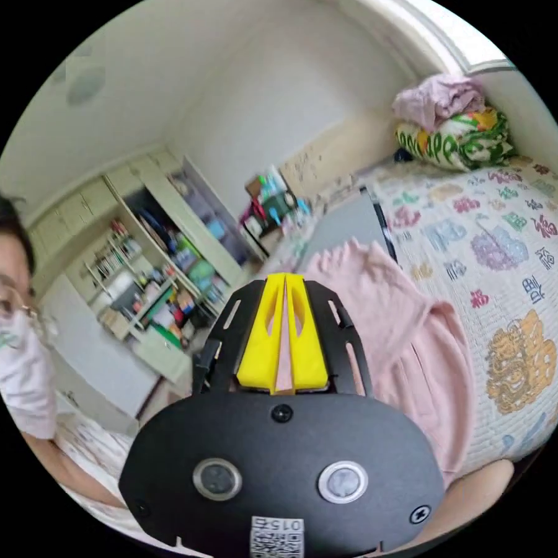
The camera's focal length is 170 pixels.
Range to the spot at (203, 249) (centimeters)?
324.7 cm.
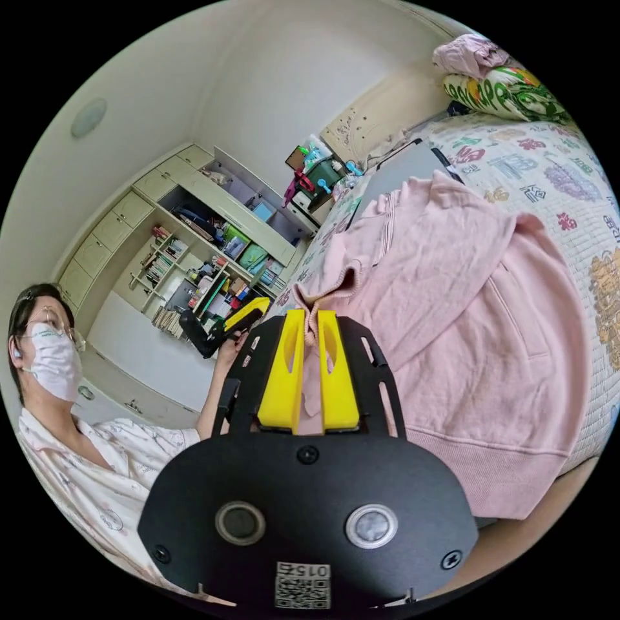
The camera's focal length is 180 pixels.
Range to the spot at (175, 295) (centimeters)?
292.7 cm.
